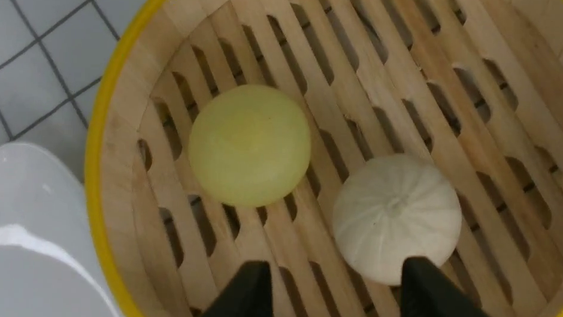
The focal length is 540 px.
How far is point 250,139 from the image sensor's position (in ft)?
0.783

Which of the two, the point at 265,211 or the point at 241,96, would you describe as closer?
the point at 241,96

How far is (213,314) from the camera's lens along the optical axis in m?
0.092

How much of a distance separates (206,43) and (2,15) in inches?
6.27

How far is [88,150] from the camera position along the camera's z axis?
0.245 meters

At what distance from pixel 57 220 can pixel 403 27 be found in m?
0.211

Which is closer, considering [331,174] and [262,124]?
[262,124]

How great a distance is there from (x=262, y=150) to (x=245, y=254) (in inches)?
1.98

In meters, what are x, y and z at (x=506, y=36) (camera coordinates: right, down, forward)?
(0.110, -0.060, 0.261)

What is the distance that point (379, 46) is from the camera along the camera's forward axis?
0.287 m

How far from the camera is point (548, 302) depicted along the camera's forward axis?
21.1 cm

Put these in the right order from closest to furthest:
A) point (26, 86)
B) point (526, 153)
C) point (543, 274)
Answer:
point (543, 274) → point (526, 153) → point (26, 86)

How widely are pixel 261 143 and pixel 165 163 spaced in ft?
0.199

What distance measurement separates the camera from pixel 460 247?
238 millimetres

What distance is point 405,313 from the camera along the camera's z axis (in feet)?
0.368

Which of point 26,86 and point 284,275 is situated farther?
point 26,86

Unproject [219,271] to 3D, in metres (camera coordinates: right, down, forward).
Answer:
(-0.028, 0.052, 0.251)

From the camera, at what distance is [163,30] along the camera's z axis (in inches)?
10.88

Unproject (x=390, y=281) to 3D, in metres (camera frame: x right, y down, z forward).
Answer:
(0.045, 0.051, 0.221)

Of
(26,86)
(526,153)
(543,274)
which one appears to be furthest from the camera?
(26,86)

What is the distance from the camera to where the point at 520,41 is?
10.09 inches

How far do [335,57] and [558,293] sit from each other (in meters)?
0.152

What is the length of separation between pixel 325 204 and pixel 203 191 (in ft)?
0.196
